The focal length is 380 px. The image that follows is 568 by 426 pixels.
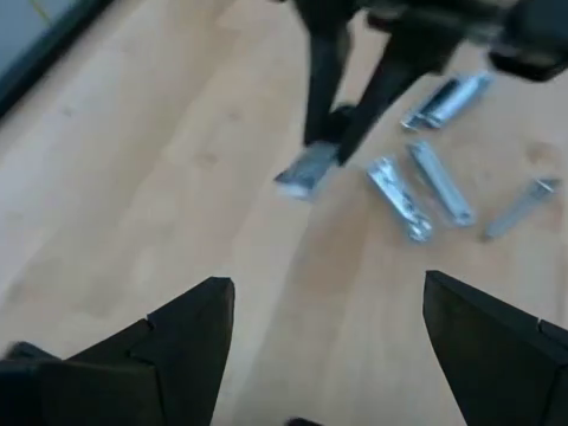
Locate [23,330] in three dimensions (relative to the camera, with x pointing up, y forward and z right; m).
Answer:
(-0.082, 0.268, -0.182)

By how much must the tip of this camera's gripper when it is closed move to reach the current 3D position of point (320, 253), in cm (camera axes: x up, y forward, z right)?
(-1.0, 17.7, 1.5)

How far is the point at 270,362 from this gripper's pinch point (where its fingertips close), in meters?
0.164

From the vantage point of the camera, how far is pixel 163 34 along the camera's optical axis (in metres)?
0.408

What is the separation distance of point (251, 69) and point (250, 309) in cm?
23.7

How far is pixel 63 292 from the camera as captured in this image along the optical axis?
0.280 meters

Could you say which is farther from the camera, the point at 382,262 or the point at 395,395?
the point at 382,262

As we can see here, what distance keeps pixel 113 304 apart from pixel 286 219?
14.1 centimetres

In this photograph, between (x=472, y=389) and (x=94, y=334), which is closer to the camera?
(x=472, y=389)

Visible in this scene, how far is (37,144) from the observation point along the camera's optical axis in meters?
0.344

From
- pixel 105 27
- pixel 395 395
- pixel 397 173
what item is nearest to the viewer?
pixel 395 395

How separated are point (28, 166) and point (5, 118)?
0.217 ft

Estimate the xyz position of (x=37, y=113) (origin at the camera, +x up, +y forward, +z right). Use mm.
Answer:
(94, 362, -231)

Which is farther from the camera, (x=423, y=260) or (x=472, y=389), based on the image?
(x=423, y=260)

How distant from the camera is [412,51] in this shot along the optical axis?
170 mm

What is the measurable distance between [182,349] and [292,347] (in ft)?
0.657

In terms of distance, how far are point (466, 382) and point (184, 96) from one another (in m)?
0.346

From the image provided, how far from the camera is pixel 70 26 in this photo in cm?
40.1

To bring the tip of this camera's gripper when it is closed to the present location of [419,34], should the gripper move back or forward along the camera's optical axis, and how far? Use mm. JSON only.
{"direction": "forward", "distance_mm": 56}

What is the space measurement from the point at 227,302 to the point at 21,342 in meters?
0.185

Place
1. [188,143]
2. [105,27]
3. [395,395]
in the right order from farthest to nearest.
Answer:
1. [105,27]
2. [188,143]
3. [395,395]

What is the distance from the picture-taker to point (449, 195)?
0.298 meters

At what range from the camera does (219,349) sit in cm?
9.0

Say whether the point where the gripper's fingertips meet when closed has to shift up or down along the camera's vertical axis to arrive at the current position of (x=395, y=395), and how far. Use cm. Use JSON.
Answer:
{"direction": "down", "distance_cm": 9.6}

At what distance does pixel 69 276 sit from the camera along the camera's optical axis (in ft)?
0.937

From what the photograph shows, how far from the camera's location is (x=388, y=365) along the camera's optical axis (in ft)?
0.813

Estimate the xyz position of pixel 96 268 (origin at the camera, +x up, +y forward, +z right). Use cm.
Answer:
(-4.1, 28.8, -14.0)
